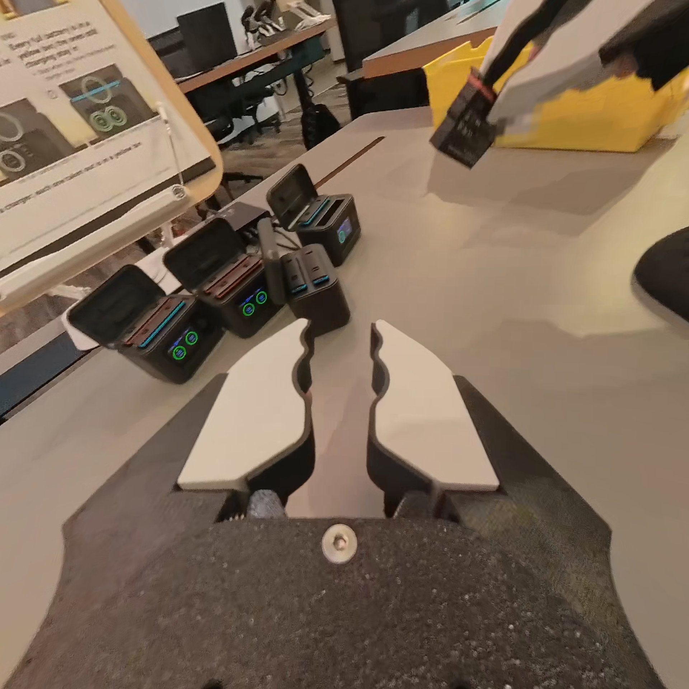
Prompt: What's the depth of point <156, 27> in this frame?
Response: 325.8 centimeters

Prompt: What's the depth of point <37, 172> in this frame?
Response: 27.2 centimeters

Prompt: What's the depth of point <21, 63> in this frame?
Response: 26.0 centimeters

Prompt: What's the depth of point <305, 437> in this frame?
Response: 7.2 centimeters

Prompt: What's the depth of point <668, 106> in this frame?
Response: 28.0 centimeters

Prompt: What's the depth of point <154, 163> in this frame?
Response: 31.3 centimeters

